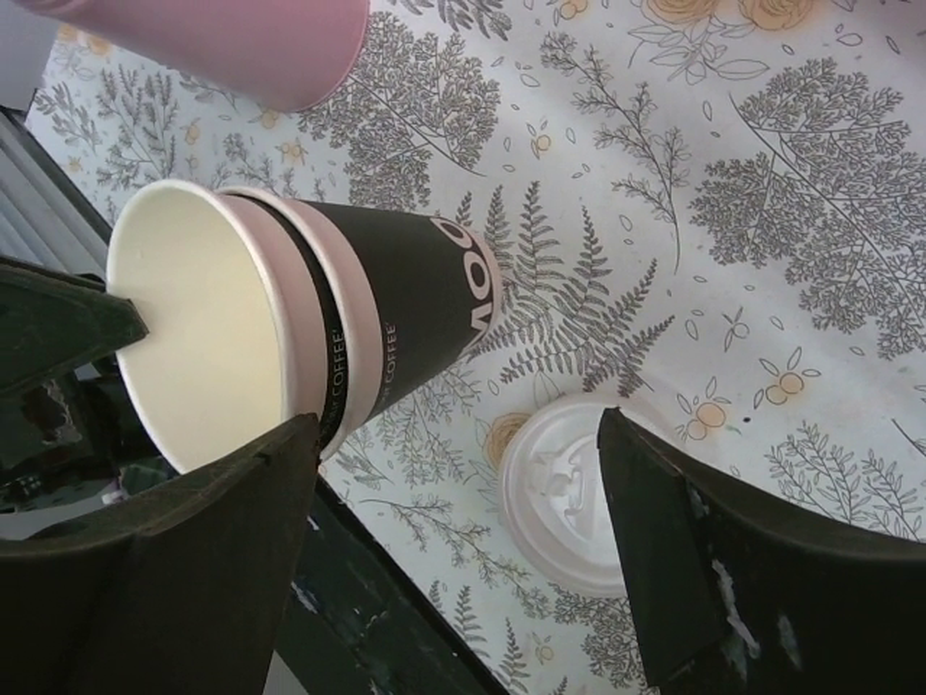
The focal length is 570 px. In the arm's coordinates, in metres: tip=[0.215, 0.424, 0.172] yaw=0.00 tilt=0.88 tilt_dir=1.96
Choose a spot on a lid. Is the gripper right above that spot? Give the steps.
Lid: at (554, 506)
Going straight down, the gripper lands at: (591, 370)
Offset right in the picture ≈ -0.012 m
Offset up in the picture ≈ -0.065 m
Picture right, in the arm's axes = (cos(yaw), sin(yaw)) = (cos(0.00), sin(0.00)) = (1.000, 0.000)
Picture up, in the arm's axes = (-sin(yaw), cos(yaw)) = (0.000, 1.000)
Move = offset right * picture right + offset up * picture up = -0.012 * (1.000, 0.000) + (-0.065) * (0.000, 1.000) = (-0.012, -0.065) m
Goal = tip + move = (0.215, 0.424) + (-0.012, -0.065) = (0.203, 0.359) m
Distance to move = sqrt((-0.012)^2 + (-0.065)^2) = 0.066 m
Lined up (within 0.02 m)? 0.066 >= 0.02, so no
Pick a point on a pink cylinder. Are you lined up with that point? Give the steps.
Pink cylinder: at (284, 54)
Going straight down, the gripper lands at: (591, 370)
Offset right in the picture ≈ -0.148 m
Offset up in the picture ≈ 0.161 m
Picture right, in the arm's axes = (cos(yaw), sin(yaw)) = (cos(0.00), sin(0.00)) = (1.000, 0.000)
Picture up, in the arm's axes = (-sin(yaw), cos(yaw)) = (0.000, 1.000)
Move = offset right * picture right + offset up * picture up = -0.148 * (1.000, 0.000) + 0.161 * (0.000, 1.000) = (-0.148, 0.161) m
Goal = tip + move = (0.215, 0.424) + (-0.148, 0.161) = (0.067, 0.585) m
Distance to move = sqrt((-0.148)^2 + 0.161^2) = 0.219 m
Lined up (within 0.02 m)? 0.219 >= 0.02, so no
